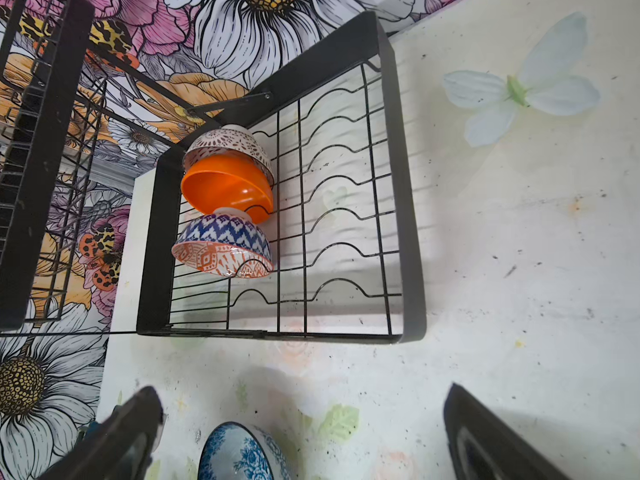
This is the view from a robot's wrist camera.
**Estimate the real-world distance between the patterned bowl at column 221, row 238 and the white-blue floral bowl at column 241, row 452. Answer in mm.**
I get 232 mm.

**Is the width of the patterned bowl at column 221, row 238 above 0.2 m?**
no

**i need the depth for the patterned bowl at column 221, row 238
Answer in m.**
0.291 m from the camera.

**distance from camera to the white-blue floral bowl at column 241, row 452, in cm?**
It's 33.2 cm away.

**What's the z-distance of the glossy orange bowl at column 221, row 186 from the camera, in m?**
The depth is 0.379 m.

